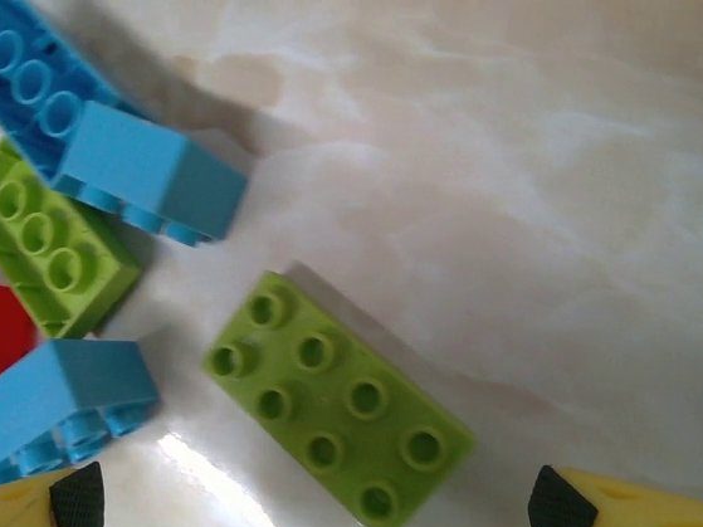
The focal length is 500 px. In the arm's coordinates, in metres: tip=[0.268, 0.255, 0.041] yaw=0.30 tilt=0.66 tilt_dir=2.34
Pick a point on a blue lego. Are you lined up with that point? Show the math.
Blue lego: pixel (128, 166)
Going straight down, the gripper lands at: (343, 473)
Offset right in the image ≈ -0.044 m
Offset up in the image ≈ 0.071 m
Image right, in the arm's axes = (cos(yaw), sin(yaw)) = (cos(0.30), sin(0.30)) = (0.955, 0.296)
Image up, in the arm's axes = (-sin(yaw), cos(yaw)) = (-0.296, 0.955)
Move = offset right × image right + offset up × image up = -0.044 × (0.955, 0.296) + 0.071 × (-0.296, 0.955) = (-0.063, 0.055) m
Goal = tip + move = (0.268, 0.255) + (-0.063, 0.055) = (0.205, 0.310) m
Length of the move = √((-0.063)² + 0.055²) = 0.084 m
Lined up (within 0.02 m)? 0.084 ≥ 0.02, so no
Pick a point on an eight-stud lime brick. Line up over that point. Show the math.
Eight-stud lime brick: pixel (341, 409)
Going straight down, the gripper lands at: (343, 473)
Offset right in the image ≈ -0.001 m
Offset up in the image ≈ 0.015 m
Image right, in the arm's axes = (cos(yaw), sin(yaw)) = (cos(0.30), sin(0.30)) = (0.955, 0.296)
Image up, in the arm's axes = (-sin(yaw), cos(yaw)) = (-0.296, 0.955)
Move = offset right × image right + offset up × image up = -0.001 × (0.955, 0.296) + 0.015 × (-0.296, 0.955) = (-0.005, 0.014) m
Goal = tip + move = (0.268, 0.255) + (-0.005, 0.014) = (0.263, 0.269) m
Length of the move = √((-0.005)² + 0.014²) = 0.015 m
Lined up before moving (within 0.02 m)? 0.015 < 0.02, so yes
